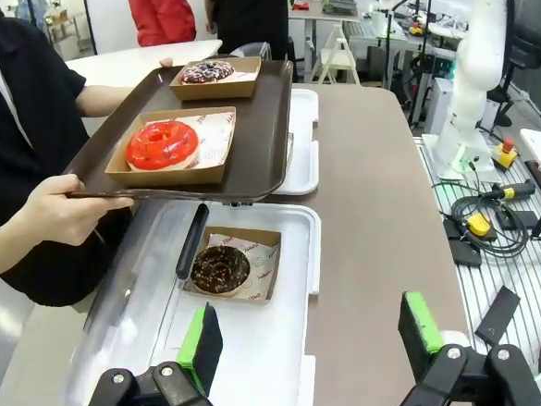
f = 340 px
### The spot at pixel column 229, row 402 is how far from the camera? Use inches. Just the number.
14.9

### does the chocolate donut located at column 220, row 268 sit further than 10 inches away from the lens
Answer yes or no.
yes

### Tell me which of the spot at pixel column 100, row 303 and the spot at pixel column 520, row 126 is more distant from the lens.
spot at pixel column 520, row 126

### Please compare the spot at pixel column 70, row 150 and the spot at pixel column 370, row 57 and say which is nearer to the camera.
spot at pixel column 70, row 150

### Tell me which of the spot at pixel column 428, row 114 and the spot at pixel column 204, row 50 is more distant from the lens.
spot at pixel column 428, row 114

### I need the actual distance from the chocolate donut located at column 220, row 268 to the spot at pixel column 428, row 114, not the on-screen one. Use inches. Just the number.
92.0

